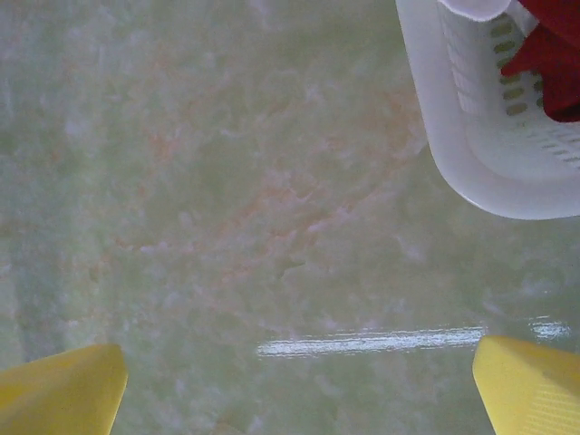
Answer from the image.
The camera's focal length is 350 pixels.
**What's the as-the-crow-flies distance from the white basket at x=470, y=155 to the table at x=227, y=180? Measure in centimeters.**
I get 20.4 centimeters.

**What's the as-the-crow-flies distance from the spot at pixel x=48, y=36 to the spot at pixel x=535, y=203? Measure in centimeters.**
I get 43.9 centimeters.

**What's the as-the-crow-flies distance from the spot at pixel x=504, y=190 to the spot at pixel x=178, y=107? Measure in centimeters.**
I get 26.5 centimeters.

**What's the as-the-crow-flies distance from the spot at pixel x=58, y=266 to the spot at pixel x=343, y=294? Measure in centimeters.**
I get 32.9 centimeters.

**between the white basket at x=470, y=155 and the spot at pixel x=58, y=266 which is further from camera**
The spot at pixel x=58, y=266, by depth.

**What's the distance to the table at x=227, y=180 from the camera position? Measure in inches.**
Looks like 11.8 inches.

